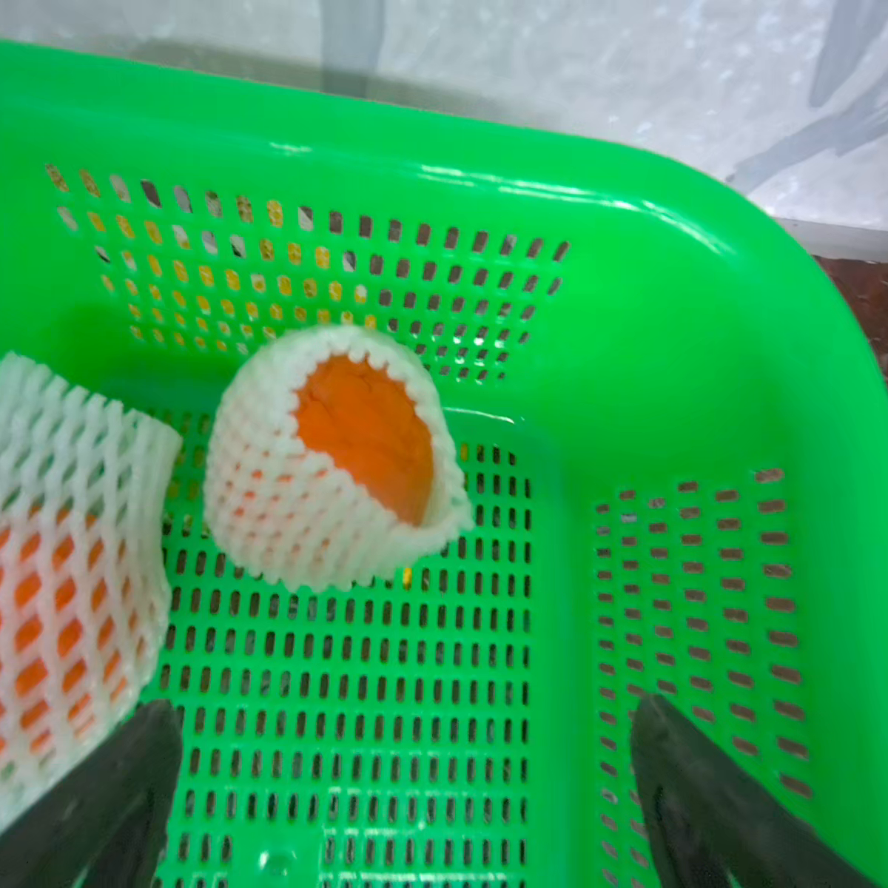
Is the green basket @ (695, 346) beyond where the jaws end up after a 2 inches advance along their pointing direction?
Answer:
yes
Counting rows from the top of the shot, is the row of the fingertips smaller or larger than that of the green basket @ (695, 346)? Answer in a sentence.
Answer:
The row number is larger for the fingertips.
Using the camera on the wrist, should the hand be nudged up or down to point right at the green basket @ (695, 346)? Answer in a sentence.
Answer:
To be aimed dead at the green basket @ (695, 346), I should move in my camera view up.
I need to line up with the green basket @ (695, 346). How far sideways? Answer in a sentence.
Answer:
Lining my fingers up with the green basket @ (695, 346) takes a sideways move of 3.0 inches right.
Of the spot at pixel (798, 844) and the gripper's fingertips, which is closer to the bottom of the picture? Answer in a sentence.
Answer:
The spot at pixel (798, 844) is nearer the bottom of the picture than the gripper's fingertips.
